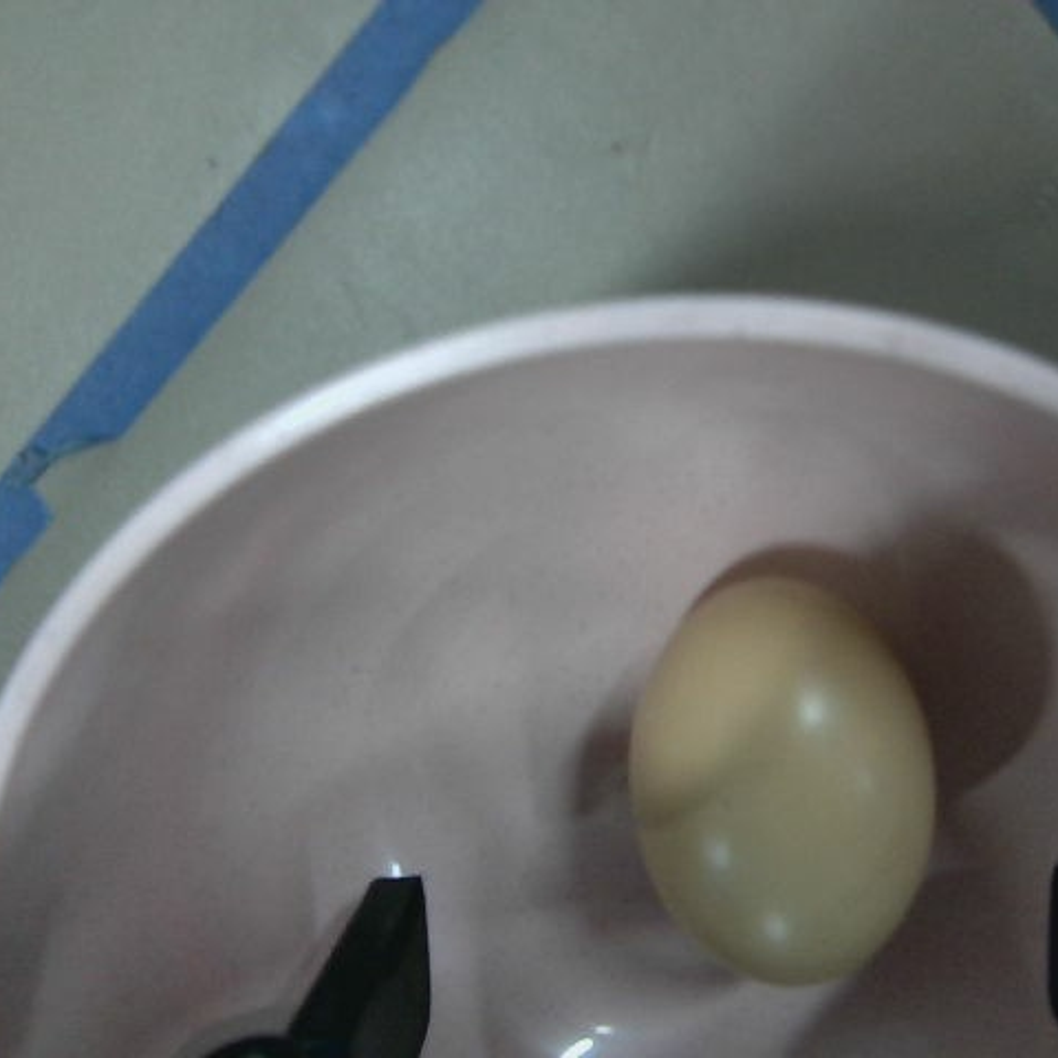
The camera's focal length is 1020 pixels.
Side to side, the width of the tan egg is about 4.2 cm.
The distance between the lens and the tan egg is 13.4 cm.
